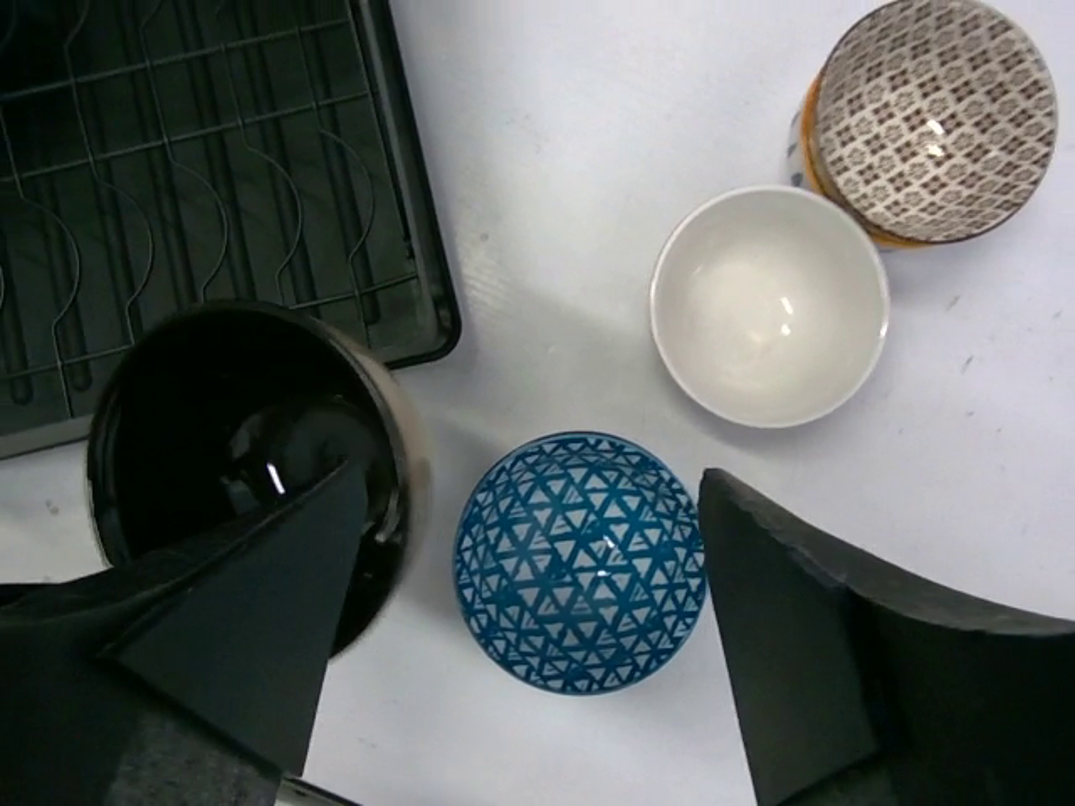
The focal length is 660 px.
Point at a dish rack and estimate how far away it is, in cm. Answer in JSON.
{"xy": [204, 150], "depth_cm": 33.8}
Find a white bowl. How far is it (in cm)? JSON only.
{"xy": [770, 286], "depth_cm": 35.9}
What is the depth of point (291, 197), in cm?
33.9
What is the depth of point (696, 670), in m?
0.374
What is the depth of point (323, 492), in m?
0.125
